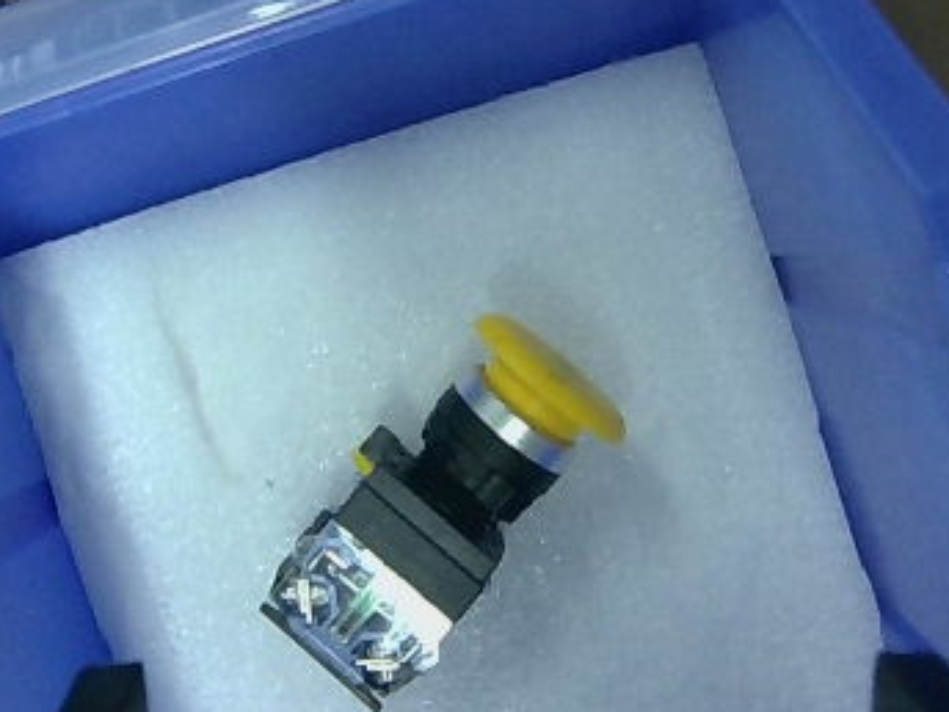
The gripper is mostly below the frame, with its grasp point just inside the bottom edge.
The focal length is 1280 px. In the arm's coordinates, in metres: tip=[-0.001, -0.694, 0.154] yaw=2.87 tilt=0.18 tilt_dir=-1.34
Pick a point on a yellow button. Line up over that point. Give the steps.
Yellow button: pixel (451, 498)
Where the gripper would land: (512, 541)
Gap right in the image ≈ -0.012 m
Gap up in the image ≈ 0.010 m
Image right, in the arm's axes = (cos(yaw), sin(yaw)) = (cos(2.87), sin(2.87)) = (-0.963, 0.268)
Image up, in the arm's axes = (-sin(yaw), cos(yaw)) = (-0.268, -0.963)
Move = gap right * image right + gap up * image up = -0.012 * (-0.963, 0.268) + 0.010 * (-0.268, -0.963) = (0.009, -0.013) m
Target = tip + move = (-0.001, -0.694) + (0.009, -0.013) = (0.008, -0.707) m
Distance to move = sqrt(0.009^2 + (-0.013)^2) = 0.016 m
Lined up already (within 0.02 m)? 0.016 < 0.02, so yes
